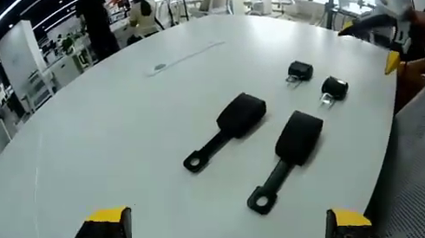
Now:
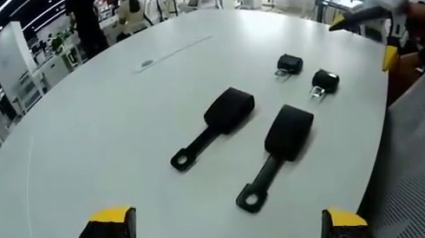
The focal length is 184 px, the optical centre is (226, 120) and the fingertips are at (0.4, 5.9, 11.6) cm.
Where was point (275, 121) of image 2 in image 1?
[286, 126]
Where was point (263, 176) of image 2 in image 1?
[273, 179]
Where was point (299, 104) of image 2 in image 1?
[309, 110]
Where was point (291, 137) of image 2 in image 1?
[301, 142]
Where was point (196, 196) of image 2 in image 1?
[208, 197]
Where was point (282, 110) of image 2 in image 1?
[292, 116]
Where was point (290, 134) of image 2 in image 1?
[300, 139]
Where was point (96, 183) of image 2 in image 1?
[105, 184]
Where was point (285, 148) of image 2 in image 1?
[295, 152]
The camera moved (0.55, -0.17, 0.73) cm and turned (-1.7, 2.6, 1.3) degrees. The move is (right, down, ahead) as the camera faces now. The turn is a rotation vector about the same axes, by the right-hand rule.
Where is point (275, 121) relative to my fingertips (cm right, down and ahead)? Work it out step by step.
Same point in image 1: (286, 126)
Lens distortion: small
Corrected for the turn = (286, 126) rotated by (1.7, -2.6, -1.3) degrees = (277, 119)
Parallax in x = 277 - 275 = 2 px, too small to triangulate
Depth by eye: about 23.4 cm
Right of the camera: about 6.4 cm
Down from the camera: about 0.2 cm
Offset = (right, down, depth) - fingertips = (6.4, 0.2, 23.4) - (0.4, 5.9, 11.6) = (6.0, -5.7, 11.8) cm
Would closing now pinch that exact spot? no
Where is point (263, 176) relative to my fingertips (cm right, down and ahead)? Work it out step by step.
Same point in image 1: (273, 179)
Lens distortion: small
Corrected for the turn = (273, 179) rotated by (1.7, -2.6, -1.3) degrees = (265, 171)
Parallax in y = 171 - 176 = -5 px, too small to triangulate
Depth by eye: about 20.6 cm
Right of the camera: about 4.3 cm
Down from the camera: about 6.6 cm
Offset = (right, down, depth) - fingertips = (4.3, 6.6, 20.6) - (0.4, 5.9, 11.6) = (3.9, 0.7, 9.0) cm
Would closing now pinch that exact spot? no
